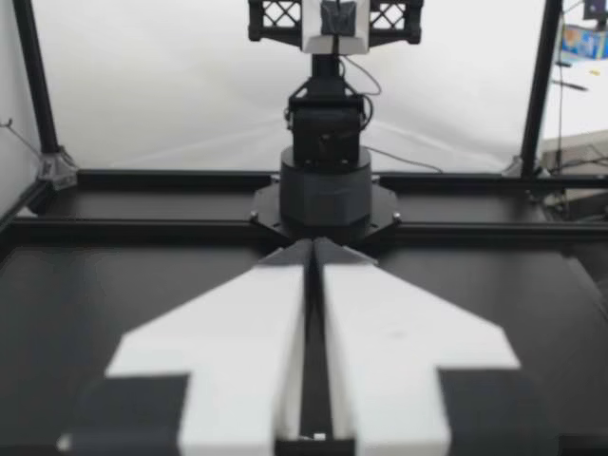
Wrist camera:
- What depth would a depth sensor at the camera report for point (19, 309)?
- approx. 63.9 cm
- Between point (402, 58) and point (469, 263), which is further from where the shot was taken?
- point (402, 58)
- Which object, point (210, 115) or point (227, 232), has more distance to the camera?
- point (210, 115)
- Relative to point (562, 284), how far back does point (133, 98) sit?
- approx. 29.0 cm
